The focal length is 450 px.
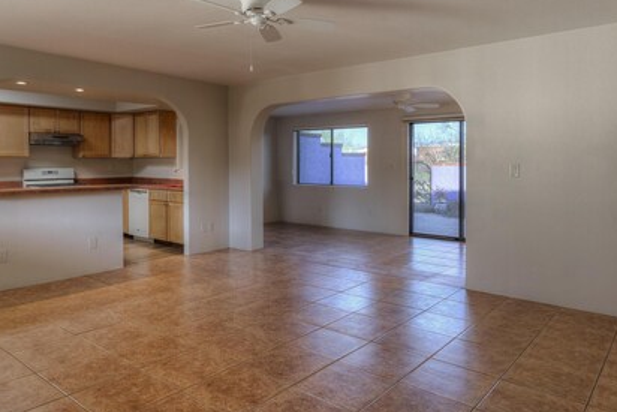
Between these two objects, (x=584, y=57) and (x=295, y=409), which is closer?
(x=295, y=409)

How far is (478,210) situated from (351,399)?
275cm

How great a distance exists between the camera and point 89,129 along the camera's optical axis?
722cm

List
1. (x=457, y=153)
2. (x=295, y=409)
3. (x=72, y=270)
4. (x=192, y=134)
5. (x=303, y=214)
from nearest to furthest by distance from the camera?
(x=295, y=409) → (x=72, y=270) → (x=192, y=134) → (x=457, y=153) → (x=303, y=214)

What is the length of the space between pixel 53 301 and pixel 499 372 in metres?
3.89

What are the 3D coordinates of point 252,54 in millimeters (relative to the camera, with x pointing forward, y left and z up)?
(4701, 608, 1634)

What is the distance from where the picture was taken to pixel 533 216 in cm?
439

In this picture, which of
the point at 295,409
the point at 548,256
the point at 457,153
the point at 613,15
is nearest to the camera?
the point at 295,409

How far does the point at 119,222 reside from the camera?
223 inches

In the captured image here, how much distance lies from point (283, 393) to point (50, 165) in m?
6.02

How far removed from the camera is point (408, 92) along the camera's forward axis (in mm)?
5409

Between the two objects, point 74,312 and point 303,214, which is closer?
point 74,312

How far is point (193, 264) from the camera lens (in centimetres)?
588

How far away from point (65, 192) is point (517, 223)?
16.0 ft

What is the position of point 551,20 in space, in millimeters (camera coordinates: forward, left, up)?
(3677, -2030, 1558)

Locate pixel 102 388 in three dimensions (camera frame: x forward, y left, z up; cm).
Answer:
(274, 122, -107)

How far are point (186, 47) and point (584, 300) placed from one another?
176 inches

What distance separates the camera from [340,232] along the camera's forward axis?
871cm

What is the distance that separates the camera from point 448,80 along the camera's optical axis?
4.73 metres

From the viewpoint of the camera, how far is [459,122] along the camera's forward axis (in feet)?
25.2

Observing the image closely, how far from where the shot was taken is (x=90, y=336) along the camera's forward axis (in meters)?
3.51

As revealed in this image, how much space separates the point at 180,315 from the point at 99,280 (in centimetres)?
167

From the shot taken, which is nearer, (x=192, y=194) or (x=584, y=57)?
(x=584, y=57)
